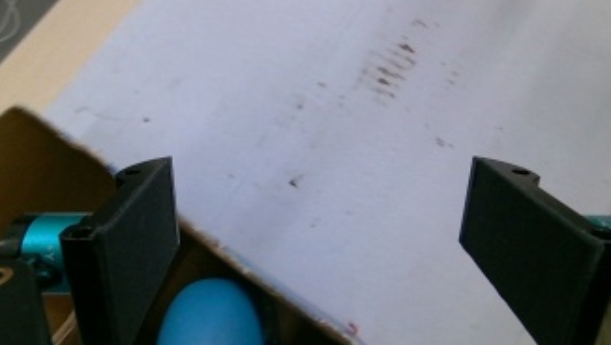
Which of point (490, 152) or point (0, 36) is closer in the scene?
point (490, 152)

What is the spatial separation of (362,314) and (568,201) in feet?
0.710

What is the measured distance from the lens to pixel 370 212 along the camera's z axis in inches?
14.59

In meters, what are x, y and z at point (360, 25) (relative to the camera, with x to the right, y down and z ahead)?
(0.056, -0.151, 0.422)

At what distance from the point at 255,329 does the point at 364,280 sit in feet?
0.594

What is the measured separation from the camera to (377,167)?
382 mm

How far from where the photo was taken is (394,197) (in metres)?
0.375

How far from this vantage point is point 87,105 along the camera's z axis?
1.273ft

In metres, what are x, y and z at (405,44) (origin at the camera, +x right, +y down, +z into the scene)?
(0.101, -0.130, 0.418)

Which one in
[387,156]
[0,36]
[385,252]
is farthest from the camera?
[0,36]

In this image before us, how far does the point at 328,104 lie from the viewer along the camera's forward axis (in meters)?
0.397

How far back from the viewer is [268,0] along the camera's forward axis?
42.6 centimetres

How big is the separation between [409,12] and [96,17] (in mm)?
333

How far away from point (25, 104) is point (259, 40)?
250 mm

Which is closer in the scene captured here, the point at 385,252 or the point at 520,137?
the point at 385,252

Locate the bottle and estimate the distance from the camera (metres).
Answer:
[210,325], 0.176 metres

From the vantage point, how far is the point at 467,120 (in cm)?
39.9

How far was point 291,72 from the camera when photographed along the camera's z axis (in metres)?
0.405
